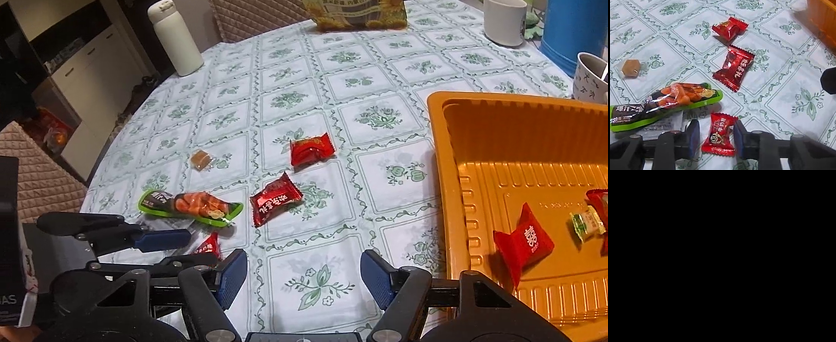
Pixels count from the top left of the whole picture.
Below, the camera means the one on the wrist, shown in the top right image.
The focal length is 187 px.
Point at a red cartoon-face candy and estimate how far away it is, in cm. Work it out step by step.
Pixel: (719, 134)
Edge pixels: (717, 155), (723, 113)
Size in the image = sqrt((723 - 717)^2 + (155 - 113)^2) = 42 px
True size: about 3.9 cm
Depth = focal length * true size / size in the image = 187 * 3.9 / 42 = 17.4 cm
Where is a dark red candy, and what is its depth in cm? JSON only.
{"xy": [734, 68], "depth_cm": 20.8}
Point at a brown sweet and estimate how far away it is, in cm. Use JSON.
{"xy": [631, 69], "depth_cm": 21.8}
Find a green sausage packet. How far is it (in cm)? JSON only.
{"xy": [662, 104], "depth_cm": 16.3}
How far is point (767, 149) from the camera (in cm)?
8.2
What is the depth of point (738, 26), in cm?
25.7
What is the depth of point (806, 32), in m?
0.266
